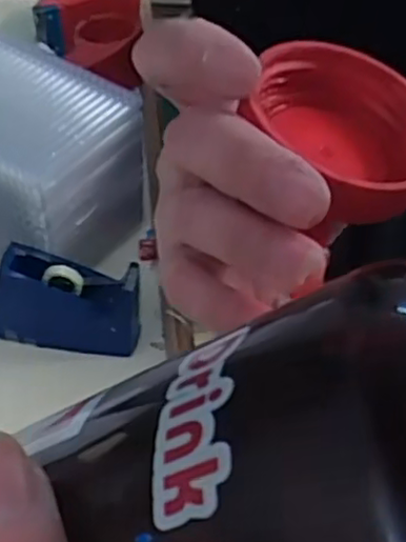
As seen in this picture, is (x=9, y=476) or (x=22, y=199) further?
(x=22, y=199)

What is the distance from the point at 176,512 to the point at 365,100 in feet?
0.558

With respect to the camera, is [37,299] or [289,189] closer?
[289,189]

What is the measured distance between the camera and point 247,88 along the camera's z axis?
7.23 inches

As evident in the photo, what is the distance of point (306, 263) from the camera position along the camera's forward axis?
0.162m

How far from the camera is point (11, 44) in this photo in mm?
736

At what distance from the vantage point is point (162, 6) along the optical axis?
2.163 metres

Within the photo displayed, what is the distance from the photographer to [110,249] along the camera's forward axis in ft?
2.496

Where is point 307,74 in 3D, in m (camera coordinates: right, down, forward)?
(0.030, -0.056, 0.212)

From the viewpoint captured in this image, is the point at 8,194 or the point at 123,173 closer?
the point at 8,194

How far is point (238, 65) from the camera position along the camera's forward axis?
183 millimetres

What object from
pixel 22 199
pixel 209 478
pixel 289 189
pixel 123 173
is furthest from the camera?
pixel 123 173

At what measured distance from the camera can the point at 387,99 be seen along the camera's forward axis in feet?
0.698

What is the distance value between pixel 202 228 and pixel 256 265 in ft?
0.076

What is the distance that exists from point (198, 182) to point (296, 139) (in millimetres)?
36

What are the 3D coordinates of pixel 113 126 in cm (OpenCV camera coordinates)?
(-8.3, -13.2, 67.1)

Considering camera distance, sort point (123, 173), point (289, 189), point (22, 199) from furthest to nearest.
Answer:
point (123, 173), point (22, 199), point (289, 189)

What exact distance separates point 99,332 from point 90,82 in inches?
9.46

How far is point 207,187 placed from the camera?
185mm

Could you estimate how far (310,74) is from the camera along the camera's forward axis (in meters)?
0.212

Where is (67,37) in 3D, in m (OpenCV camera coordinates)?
(-0.180, -0.308, 0.975)

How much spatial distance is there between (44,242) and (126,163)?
0.116 metres
